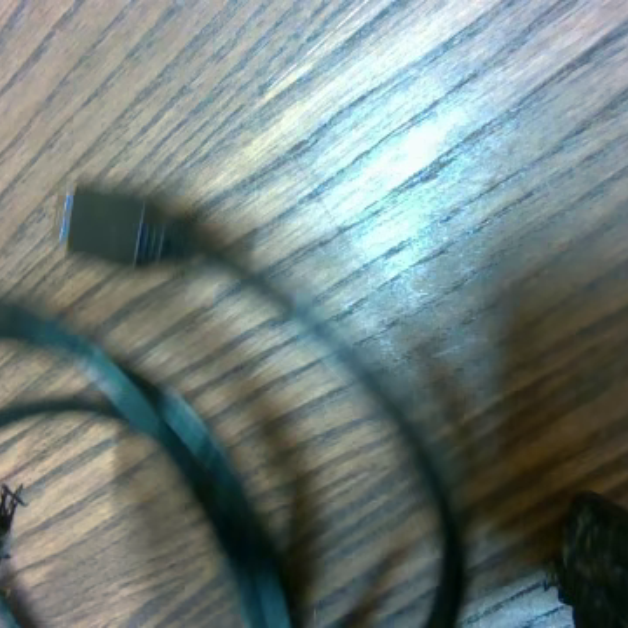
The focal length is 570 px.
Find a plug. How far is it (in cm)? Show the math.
Position in the image: (116, 229)
Endpoints: (117, 264), (134, 198)
Apparent span = √((134 − 117)² + (264 − 198)²) = 68 px
Physical span ≈ 1.5 cm
Depth = focal length × physical span / apparent span = 570 × 1.5 / 68 = 12.6 cm
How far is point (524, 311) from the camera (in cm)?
9.9
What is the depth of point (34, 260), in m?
0.134
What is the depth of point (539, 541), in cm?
10.1
